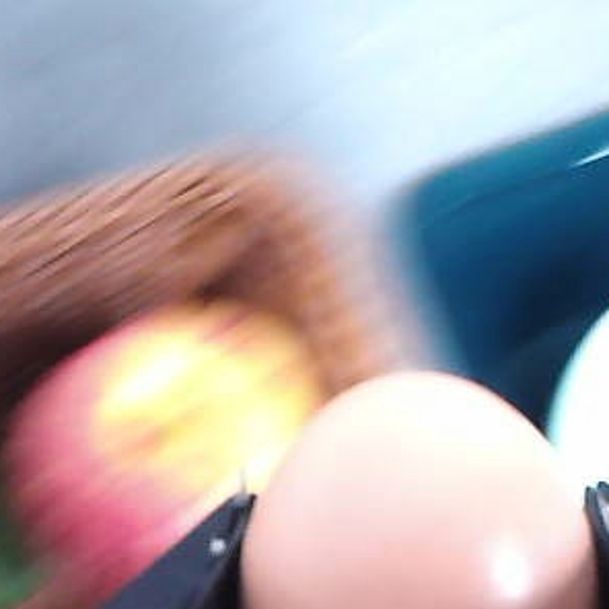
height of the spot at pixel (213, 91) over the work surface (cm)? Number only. 0.0
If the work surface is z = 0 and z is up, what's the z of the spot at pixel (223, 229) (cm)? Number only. 5.1
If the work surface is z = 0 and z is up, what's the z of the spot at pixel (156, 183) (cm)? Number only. 6.6
